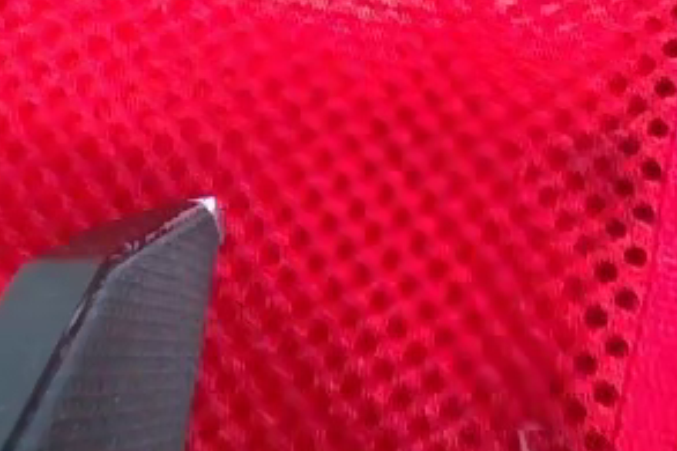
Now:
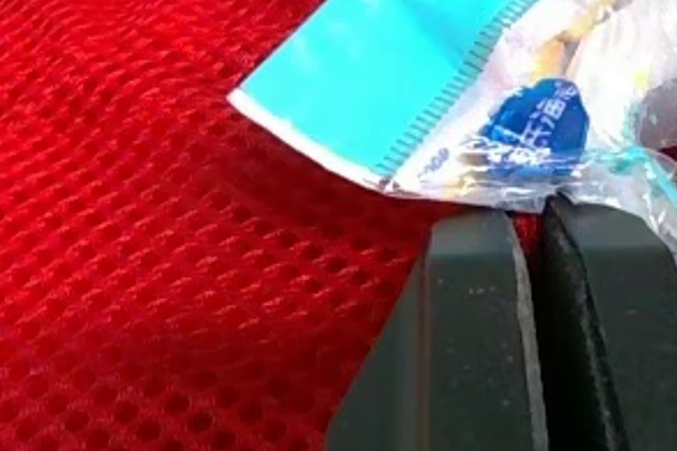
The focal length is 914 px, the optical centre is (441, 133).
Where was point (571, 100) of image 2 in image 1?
out of view
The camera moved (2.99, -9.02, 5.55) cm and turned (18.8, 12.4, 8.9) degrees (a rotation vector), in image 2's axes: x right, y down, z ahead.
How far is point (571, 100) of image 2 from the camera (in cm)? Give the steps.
In image 1: out of view, so can't triangulate
Depth ≈ 10.2 cm
